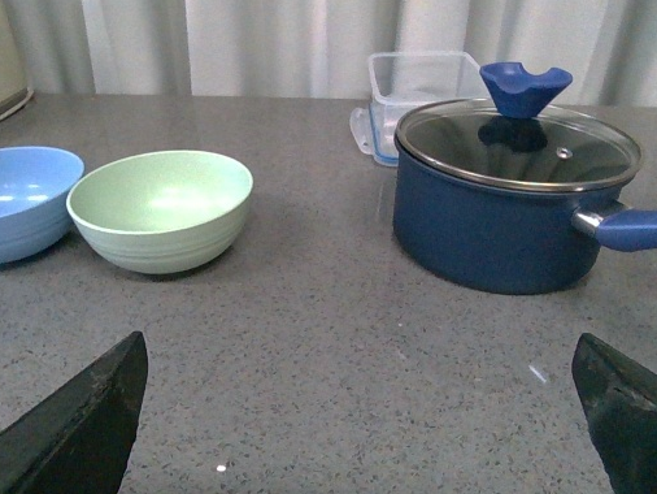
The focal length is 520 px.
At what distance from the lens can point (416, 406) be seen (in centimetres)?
28.7

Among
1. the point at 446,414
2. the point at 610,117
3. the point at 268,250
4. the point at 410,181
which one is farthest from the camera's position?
the point at 610,117

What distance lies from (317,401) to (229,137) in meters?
0.42

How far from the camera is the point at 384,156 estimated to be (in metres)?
0.55

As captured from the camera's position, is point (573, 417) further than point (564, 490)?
Yes

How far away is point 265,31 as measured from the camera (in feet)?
2.41

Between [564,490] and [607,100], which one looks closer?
[564,490]

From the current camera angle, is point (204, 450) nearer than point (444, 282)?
Yes

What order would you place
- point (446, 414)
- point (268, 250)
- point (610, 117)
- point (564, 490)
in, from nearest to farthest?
1. point (564, 490)
2. point (446, 414)
3. point (268, 250)
4. point (610, 117)

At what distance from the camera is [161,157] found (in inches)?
16.99

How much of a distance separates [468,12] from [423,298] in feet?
1.65

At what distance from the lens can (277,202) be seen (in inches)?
19.07

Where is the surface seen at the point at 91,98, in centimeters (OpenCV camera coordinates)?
(-35.8, -22.5, 75.7)

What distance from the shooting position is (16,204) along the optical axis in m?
0.44

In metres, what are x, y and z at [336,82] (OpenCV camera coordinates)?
(0.012, -0.241, 0.750)

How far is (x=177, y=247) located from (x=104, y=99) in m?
0.52

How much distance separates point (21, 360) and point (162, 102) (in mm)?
519

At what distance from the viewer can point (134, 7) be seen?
2.299 feet

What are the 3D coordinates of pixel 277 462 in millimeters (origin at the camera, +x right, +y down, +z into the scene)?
(-25, 106, 256)

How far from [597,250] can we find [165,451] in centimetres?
31.5

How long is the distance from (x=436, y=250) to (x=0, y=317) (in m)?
0.30

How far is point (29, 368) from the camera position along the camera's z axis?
11.91 inches

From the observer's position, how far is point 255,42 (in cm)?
73.8
